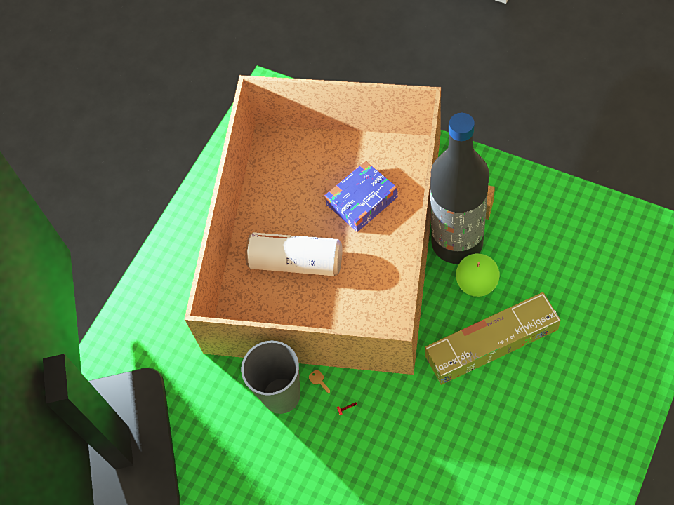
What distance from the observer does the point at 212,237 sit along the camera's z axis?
139.7cm

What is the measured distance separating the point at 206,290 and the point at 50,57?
1655 mm

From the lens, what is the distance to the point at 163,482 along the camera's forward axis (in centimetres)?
133.2

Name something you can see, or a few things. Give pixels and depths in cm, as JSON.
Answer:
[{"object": "key", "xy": [318, 379], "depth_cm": 138.7}]

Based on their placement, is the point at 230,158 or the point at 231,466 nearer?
the point at 231,466

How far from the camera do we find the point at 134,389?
4.582 feet

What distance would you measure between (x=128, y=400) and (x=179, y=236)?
266 millimetres

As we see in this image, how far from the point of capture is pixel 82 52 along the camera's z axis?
9.197 ft

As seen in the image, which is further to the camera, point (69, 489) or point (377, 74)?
point (377, 74)

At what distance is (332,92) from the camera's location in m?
1.491

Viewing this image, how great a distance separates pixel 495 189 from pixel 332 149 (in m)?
0.260

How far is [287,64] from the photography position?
2.720 m

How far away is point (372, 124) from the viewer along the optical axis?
1552 mm

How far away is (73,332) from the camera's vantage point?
1297 millimetres

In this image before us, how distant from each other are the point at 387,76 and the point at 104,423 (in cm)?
163.8

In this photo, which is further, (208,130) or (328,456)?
(208,130)

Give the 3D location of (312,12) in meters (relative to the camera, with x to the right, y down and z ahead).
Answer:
(-0.070, -0.671, 2.797)

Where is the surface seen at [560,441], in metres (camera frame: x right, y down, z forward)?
(0.295, 0.249, 1.320)
